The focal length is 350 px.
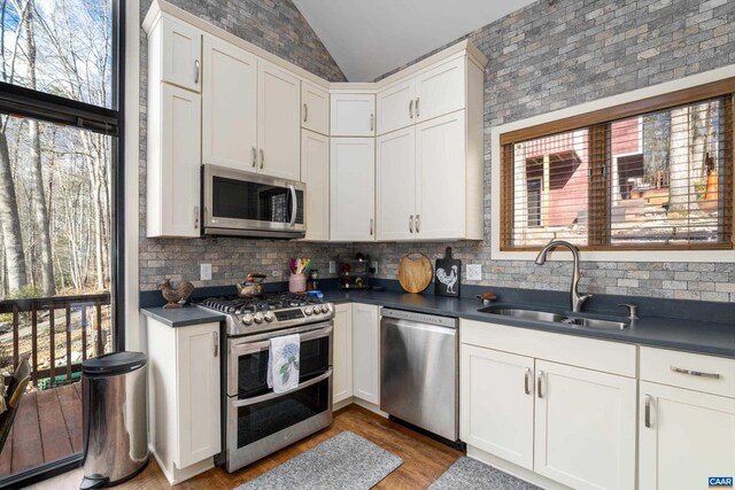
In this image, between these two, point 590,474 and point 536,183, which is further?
point 536,183

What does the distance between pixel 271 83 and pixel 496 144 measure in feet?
5.84

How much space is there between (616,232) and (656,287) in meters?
0.39

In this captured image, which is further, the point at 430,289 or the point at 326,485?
the point at 430,289

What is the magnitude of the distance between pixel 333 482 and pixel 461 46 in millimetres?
2944

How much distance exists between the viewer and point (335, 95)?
3.12 m

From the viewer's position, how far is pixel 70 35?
2145 mm

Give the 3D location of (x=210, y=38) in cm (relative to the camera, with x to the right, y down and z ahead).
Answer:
(-104, -137, 234)

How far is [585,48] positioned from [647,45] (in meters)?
0.34

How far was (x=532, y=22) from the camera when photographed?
2.57m

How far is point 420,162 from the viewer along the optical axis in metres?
2.82

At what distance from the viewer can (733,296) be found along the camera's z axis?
1825 millimetres

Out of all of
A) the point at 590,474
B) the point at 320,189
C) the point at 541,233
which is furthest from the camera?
the point at 320,189

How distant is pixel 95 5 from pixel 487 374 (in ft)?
11.0

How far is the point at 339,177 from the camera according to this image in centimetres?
312

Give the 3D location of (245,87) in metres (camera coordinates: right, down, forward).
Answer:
(-0.87, -1.12, 2.51)

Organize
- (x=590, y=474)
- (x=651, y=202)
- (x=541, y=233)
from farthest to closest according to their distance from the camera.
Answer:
(x=541, y=233)
(x=651, y=202)
(x=590, y=474)

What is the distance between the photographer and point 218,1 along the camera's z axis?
8.94ft

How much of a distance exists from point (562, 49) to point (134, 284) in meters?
3.25

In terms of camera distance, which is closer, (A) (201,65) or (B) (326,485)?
(B) (326,485)

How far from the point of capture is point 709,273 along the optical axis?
189 cm

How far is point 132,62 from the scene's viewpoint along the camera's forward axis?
2295 mm

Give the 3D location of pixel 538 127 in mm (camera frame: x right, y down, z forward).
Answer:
(1217, -836, 2518)
